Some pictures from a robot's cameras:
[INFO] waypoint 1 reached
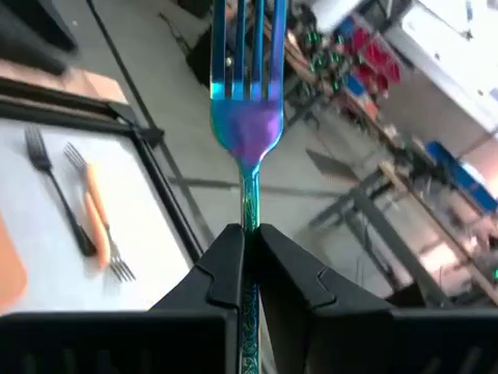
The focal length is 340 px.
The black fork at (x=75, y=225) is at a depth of 0.43m.
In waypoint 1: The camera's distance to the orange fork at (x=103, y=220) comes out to 0.45m.
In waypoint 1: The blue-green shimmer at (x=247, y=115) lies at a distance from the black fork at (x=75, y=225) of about 0.40m.
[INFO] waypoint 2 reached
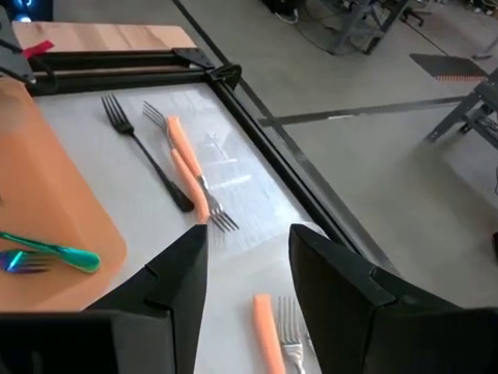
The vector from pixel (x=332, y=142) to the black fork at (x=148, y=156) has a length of 1.99m.
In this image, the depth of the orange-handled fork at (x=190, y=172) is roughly 0.44m.
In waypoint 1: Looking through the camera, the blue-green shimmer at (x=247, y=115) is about 0.11m away.
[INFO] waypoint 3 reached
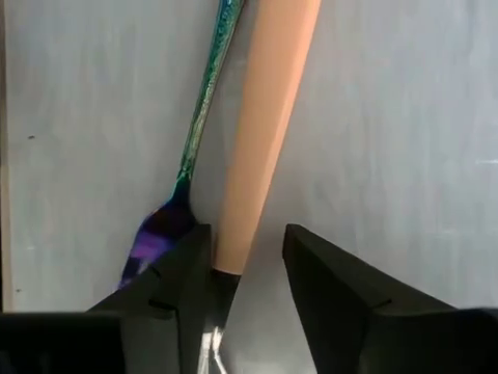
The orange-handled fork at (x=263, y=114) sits 0.09m from the camera.
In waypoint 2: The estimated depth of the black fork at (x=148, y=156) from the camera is 0.44m.
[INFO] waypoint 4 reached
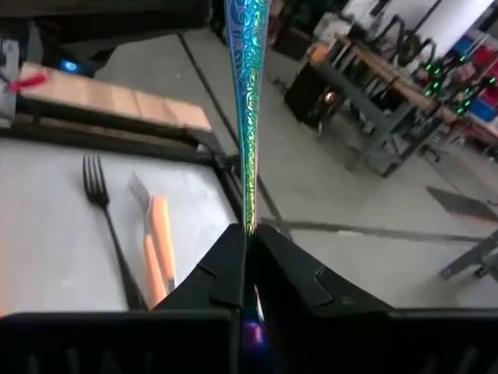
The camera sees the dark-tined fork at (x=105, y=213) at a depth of 0.36m.
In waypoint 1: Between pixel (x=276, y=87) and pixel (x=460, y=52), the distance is 6.06m.
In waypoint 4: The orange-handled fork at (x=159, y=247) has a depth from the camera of 0.35m.
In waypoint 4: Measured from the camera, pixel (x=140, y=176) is 0.44m away.
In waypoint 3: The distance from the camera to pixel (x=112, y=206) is 0.09m.
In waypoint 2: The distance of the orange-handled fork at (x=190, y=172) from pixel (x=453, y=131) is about 3.27m.
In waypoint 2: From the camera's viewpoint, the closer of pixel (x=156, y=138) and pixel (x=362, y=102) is pixel (x=156, y=138).
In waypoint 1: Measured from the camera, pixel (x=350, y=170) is 5.23m away.
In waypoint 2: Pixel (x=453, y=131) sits 3.09m from the camera.
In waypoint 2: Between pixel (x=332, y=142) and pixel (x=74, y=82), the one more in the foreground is pixel (x=74, y=82).
